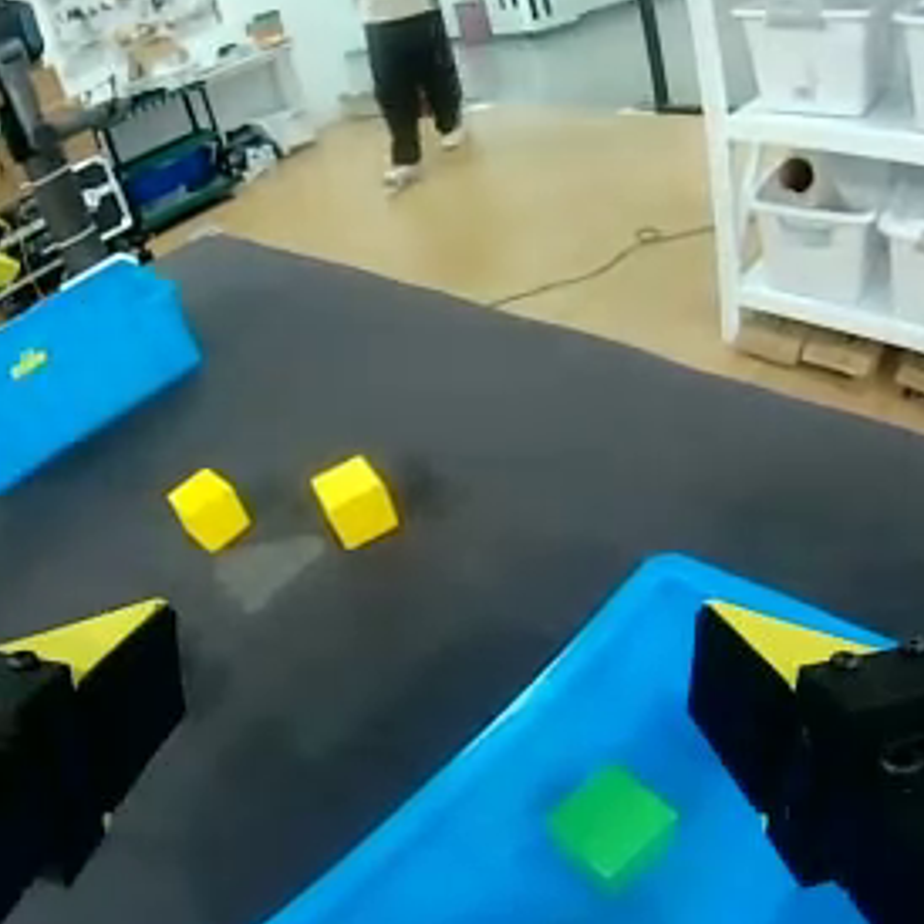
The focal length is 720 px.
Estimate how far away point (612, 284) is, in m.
1.999
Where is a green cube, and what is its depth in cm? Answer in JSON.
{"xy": [615, 824], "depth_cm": 17.9}
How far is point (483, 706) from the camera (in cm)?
26.2
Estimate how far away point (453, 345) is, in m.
0.501
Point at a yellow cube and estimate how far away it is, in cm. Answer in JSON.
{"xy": [352, 490], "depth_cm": 34.9}
